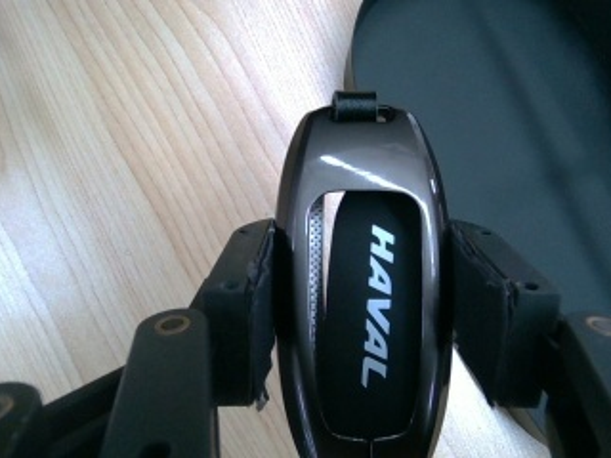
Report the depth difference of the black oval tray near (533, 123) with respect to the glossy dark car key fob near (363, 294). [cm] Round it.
14 centimeters
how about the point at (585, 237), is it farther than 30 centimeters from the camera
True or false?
false
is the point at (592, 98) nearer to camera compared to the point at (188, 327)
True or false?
false
